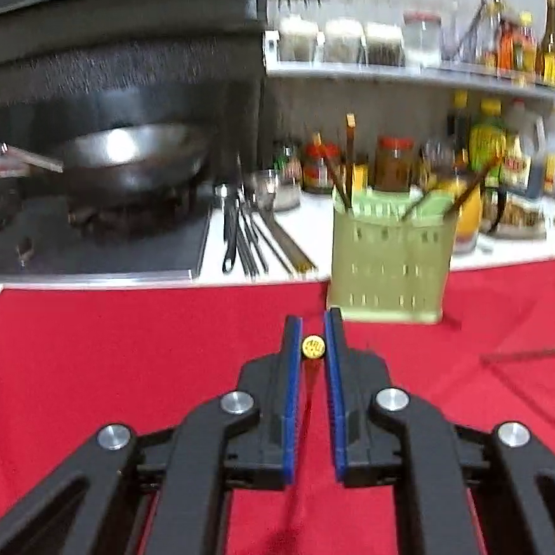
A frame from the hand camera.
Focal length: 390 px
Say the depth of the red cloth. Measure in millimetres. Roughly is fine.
About 330 millimeters

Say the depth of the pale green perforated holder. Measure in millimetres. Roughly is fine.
About 423 millimeters

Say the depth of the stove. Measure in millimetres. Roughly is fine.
About 574 millimeters

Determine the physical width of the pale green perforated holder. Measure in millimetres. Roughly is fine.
About 135 millimeters

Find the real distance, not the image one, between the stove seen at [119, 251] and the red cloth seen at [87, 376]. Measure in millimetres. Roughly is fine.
About 281 millimeters

